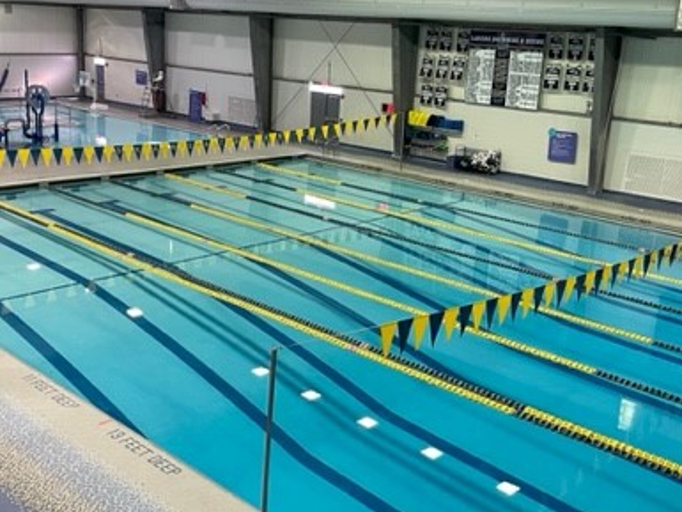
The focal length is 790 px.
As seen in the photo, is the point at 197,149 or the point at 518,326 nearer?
the point at 518,326

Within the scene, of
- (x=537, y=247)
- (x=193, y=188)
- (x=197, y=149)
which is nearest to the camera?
(x=537, y=247)

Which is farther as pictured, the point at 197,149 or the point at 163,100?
the point at 163,100

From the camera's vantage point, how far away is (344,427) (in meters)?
7.85

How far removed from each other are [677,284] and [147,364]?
855 cm

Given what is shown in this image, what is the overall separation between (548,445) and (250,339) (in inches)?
149

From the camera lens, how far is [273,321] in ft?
33.5

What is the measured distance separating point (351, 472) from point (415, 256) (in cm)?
699

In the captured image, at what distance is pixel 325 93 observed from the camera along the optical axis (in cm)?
2312

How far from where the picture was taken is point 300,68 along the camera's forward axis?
24605 mm

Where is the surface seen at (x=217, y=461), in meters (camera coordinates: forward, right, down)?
(7.04, -1.11, 1.83)

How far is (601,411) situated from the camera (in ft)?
27.7

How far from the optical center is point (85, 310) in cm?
1028

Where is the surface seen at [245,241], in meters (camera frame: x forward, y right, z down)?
(13.82, -1.69, -0.25)

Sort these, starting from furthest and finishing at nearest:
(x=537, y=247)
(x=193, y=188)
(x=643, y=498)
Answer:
(x=193, y=188) → (x=537, y=247) → (x=643, y=498)

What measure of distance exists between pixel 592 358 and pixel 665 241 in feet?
20.4

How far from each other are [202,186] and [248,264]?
5.95 meters

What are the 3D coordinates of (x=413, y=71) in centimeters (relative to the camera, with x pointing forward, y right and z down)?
(2151, 198, -504)

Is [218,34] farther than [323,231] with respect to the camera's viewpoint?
Yes

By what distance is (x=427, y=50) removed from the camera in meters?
21.2

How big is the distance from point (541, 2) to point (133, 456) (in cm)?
1333

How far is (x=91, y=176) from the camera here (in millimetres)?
17711

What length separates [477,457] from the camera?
24.4 ft
